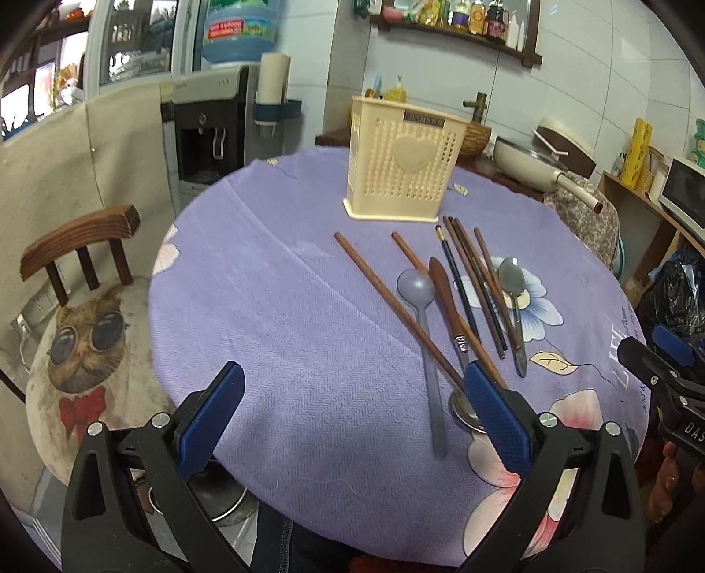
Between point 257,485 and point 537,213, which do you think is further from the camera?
point 537,213

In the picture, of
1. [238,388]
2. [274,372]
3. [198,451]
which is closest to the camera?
[198,451]

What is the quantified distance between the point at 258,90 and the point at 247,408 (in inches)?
33.04

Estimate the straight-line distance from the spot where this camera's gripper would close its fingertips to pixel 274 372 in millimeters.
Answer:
67

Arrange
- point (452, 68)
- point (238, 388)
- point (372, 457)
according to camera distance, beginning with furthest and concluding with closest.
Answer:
point (452, 68)
point (372, 457)
point (238, 388)

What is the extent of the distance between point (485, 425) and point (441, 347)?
11.9 centimetres

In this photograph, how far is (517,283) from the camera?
0.268m

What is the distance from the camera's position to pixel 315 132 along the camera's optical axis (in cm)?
87.5

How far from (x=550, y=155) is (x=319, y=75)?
2.765 feet

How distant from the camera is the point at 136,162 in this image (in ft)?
2.025

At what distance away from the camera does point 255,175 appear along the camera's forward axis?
430 millimetres

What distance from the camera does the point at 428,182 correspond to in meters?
0.327

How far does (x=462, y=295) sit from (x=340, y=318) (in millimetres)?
124

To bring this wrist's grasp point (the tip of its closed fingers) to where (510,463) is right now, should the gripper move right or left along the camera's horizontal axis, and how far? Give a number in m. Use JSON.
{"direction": "right", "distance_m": 0.049}

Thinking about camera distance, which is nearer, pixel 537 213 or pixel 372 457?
pixel 372 457

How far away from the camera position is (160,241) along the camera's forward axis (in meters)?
0.857

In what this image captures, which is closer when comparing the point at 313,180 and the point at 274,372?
the point at 274,372

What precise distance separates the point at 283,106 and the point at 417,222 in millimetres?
633

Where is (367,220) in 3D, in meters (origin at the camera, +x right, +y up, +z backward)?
(0.020, 0.083, -0.345)

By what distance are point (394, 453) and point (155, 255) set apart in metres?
1.091

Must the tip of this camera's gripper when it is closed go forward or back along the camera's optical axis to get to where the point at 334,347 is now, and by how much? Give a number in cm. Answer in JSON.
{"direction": "forward", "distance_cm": 6.0}

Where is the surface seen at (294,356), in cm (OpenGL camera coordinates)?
(-4.0, -4.9, -18.0)

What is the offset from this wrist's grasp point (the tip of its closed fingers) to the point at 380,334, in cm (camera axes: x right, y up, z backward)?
(2.2, -0.3, -7.4)

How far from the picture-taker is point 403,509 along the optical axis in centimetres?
10.7

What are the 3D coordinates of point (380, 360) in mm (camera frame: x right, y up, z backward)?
(20, -53, -186)

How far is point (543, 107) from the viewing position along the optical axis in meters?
0.799

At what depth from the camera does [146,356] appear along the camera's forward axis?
257 millimetres
